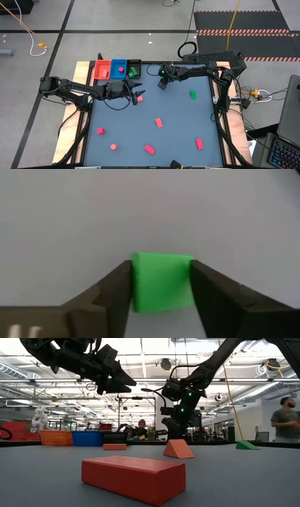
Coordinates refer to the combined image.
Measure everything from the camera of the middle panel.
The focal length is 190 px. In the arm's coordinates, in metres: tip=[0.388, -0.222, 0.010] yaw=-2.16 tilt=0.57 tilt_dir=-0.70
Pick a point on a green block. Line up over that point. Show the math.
Green block: pixel (162, 281)
Where the gripper would land: (159, 267)
Offset right in the picture ≈ -0.001 m
Offset up in the picture ≈ -0.008 m
Picture right, in the arm's axes = (cos(yaw), sin(yaw)) = (cos(-2.16), sin(-2.16)) = (-0.556, -0.831)
Picture up, in the arm's axes = (-sin(yaw), cos(yaw)) = (0.831, -0.556)
Move = offset right × picture right + offset up × picture up = -0.001 × (-0.556, -0.831) + (-0.008) × (0.831, -0.556) = (-0.006, 0.005) m
Target = tip + move = (0.388, -0.222) + (-0.006, 0.005) = (0.382, -0.217) m
Distance to move = √((-0.006)² + 0.005²) = 0.008 m
Lined up already (within 0.02 m)? 0.008 < 0.02, so yes
